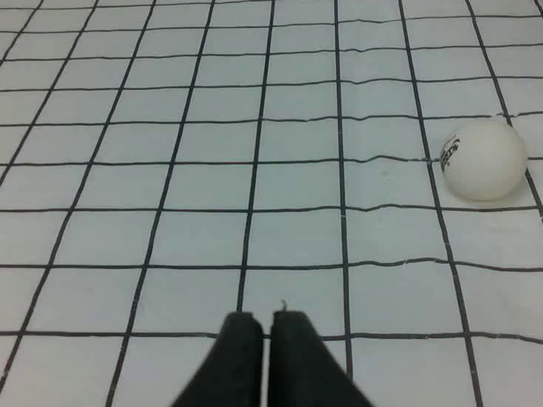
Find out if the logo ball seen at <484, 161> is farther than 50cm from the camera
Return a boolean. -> false
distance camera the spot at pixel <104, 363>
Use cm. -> 28cm
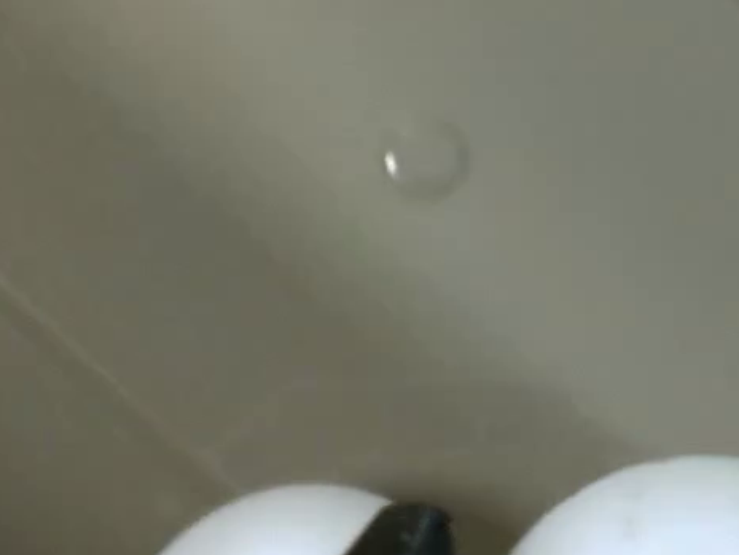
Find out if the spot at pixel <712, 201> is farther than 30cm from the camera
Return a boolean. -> false
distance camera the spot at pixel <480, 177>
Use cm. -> 19cm
